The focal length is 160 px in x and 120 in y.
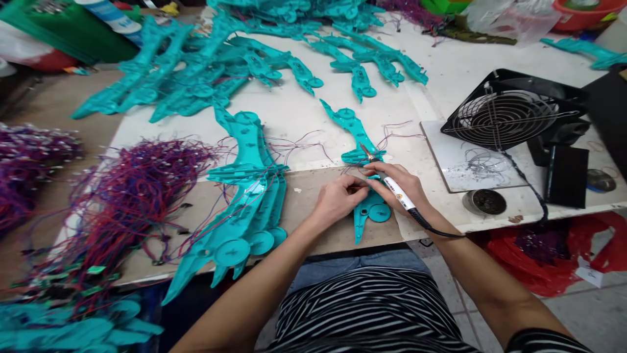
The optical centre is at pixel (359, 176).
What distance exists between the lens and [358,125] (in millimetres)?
375

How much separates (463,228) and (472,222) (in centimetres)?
2.9

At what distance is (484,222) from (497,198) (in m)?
0.068

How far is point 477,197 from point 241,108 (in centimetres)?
61.9

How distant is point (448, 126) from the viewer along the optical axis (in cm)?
35.0

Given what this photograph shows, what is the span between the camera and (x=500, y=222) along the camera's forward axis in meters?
0.303

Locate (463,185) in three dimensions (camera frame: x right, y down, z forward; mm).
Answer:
(216, 25, 322)

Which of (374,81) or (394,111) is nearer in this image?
(394,111)

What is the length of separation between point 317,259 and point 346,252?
0.223 feet

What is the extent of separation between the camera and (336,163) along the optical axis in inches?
13.59

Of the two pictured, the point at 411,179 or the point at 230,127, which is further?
the point at 230,127

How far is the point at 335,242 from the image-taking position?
0.279 metres

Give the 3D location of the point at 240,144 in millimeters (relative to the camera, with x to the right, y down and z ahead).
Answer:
(-221, -79, 290)

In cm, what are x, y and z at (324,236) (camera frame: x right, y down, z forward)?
(-6.4, 14.3, 28.5)

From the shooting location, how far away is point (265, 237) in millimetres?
254

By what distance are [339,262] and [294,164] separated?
0.308m

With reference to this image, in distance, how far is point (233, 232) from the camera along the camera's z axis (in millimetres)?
230

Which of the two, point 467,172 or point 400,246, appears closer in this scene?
point 467,172

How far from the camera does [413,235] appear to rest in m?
0.288

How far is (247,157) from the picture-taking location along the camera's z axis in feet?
0.928

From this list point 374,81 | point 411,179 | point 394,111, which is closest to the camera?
point 411,179

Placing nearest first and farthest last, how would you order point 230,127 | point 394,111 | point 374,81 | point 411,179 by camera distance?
point 411,179 < point 230,127 < point 394,111 < point 374,81

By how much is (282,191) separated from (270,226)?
0.084 metres
